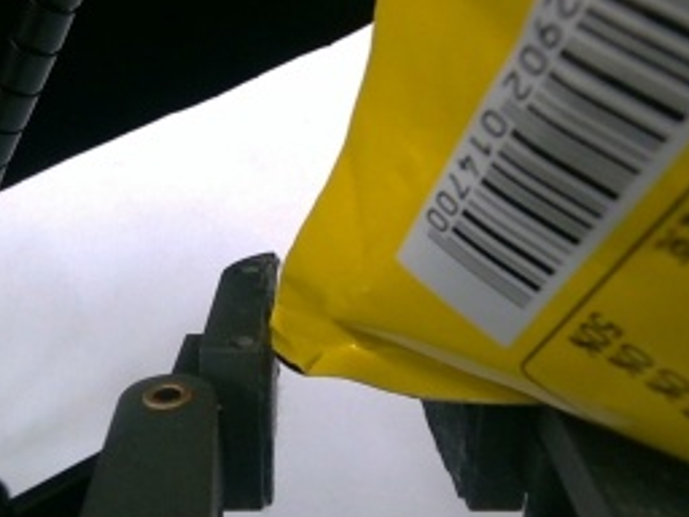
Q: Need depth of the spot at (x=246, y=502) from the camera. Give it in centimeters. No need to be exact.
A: Estimated at 8 cm.
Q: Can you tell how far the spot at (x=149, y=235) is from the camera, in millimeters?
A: Depth: 324 mm.
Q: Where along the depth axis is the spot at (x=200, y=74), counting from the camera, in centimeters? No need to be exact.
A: About 90 cm from the camera.
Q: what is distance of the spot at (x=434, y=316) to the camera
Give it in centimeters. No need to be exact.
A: Maybe 6 cm.
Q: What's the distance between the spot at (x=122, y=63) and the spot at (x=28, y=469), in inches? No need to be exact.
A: Roughly 29 in.
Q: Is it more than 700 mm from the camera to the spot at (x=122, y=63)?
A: yes
